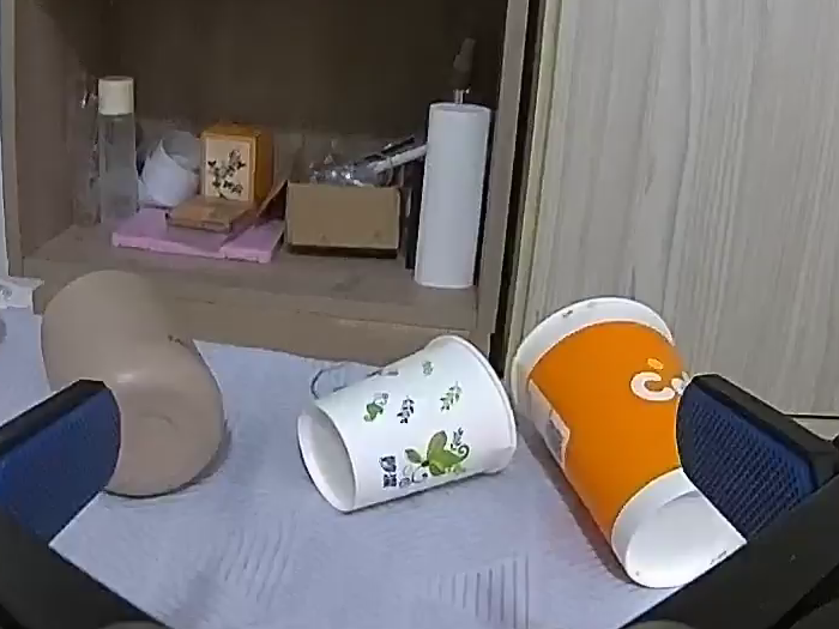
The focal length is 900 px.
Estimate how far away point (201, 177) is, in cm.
100.8
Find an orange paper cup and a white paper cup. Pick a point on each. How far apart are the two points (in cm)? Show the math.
Orange paper cup: pixel (595, 380), depth: about 39.6 cm
White paper cup: pixel (428, 417), depth: about 38.1 cm
Difference in the image plane: about 7.8 cm
Depth difference = 39.6 - 38.1 = 1.5 cm
Distance = sqrt(difference in the image plane^2 + depth difference^2) = sqrt(7.8^2 + 1.5^2) = 7.9 cm
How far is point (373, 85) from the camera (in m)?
1.050
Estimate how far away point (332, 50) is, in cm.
104.3
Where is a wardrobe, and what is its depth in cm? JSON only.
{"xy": [808, 98], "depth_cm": 67.4}
